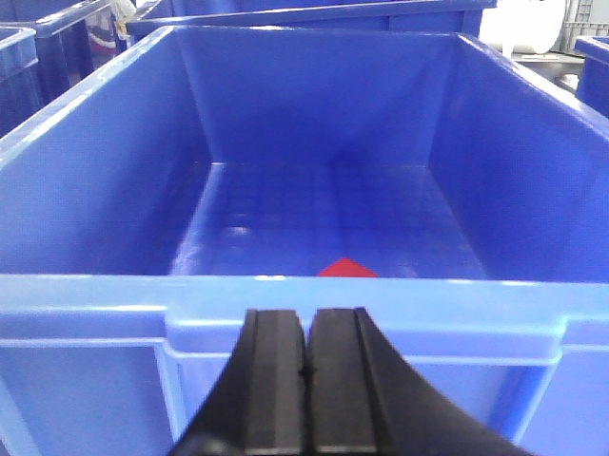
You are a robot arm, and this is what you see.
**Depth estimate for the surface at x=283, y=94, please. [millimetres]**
It's about 567 mm away.

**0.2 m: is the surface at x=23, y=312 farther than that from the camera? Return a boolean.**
False

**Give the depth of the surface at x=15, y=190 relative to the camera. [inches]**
It's 9.0 in away.

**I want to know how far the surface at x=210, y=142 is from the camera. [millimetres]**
Roughly 594 mm from the viewpoint.

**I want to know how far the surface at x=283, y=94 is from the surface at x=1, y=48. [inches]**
Around 11.2 in.

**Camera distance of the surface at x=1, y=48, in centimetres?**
Its depth is about 43.4 cm.

